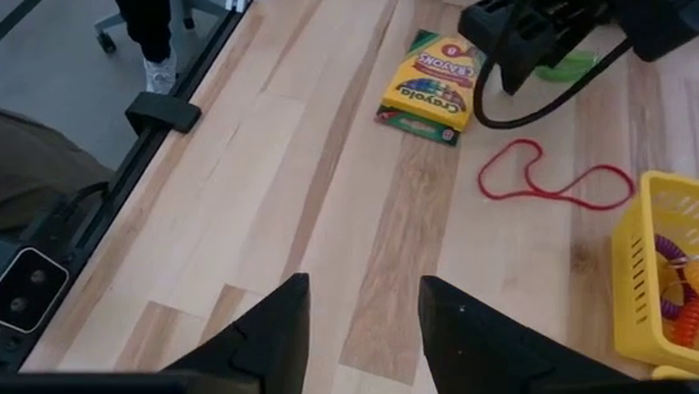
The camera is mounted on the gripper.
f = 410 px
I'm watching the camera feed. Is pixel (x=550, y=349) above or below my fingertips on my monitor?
Pixel (x=550, y=349) appears below the fingertips in the frame.
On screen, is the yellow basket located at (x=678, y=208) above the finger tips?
Yes.
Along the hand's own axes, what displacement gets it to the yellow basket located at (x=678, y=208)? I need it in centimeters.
It's 21.4 centimeters to the right, 2.8 centimeters down and 15.0 centimeters forward in the gripper's frame.
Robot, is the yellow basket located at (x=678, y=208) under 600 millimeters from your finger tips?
yes
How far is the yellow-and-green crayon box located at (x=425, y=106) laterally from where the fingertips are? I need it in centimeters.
Probably 7.0 centimeters to the right.
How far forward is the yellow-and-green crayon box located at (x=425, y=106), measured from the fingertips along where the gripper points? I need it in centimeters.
Estimated 25.2 centimeters.
